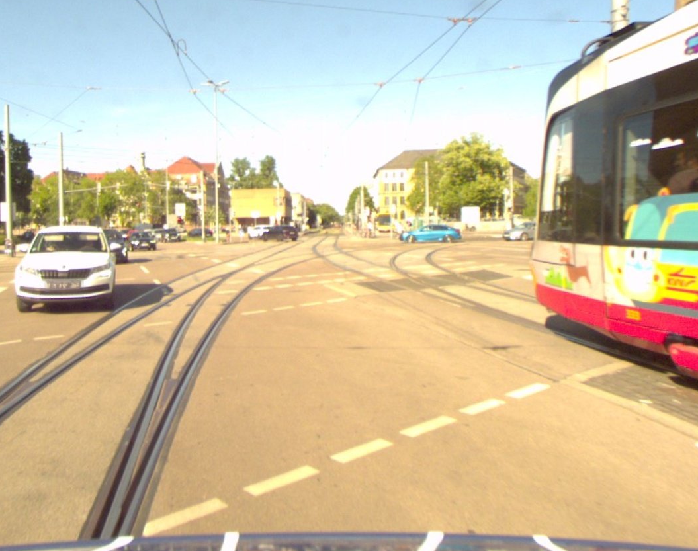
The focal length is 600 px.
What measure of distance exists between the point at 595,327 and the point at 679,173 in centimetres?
172

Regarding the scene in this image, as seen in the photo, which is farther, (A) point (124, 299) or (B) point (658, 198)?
(A) point (124, 299)

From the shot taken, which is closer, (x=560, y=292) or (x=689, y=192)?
(x=689, y=192)

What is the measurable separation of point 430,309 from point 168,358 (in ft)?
18.4

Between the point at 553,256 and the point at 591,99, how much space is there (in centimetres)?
197

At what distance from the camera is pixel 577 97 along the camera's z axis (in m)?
7.03

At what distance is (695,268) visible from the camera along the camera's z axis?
5418mm

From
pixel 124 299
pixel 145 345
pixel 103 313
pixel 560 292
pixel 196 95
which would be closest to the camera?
pixel 560 292

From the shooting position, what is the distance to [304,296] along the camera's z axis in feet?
46.5

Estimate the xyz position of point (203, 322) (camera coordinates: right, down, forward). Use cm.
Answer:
(-268, 83, 1036)

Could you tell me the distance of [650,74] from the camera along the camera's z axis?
5865 mm

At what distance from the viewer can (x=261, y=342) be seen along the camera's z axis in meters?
8.66

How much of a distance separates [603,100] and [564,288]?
7.22ft

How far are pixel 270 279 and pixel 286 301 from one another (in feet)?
18.2

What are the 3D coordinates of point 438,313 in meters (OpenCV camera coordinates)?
(1.39, 0.65, 11.34)

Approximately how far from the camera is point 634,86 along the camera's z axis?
6077 millimetres

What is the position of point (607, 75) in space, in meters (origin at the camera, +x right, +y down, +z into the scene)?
(2.44, -2.01, 6.50)

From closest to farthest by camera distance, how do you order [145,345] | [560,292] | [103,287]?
[560,292] < [145,345] < [103,287]

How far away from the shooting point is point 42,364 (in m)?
7.15

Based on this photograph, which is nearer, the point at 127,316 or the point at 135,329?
the point at 135,329

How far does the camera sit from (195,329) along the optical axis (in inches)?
385

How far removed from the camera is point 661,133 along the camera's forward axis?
5956 mm

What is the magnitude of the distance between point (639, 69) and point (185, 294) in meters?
11.2
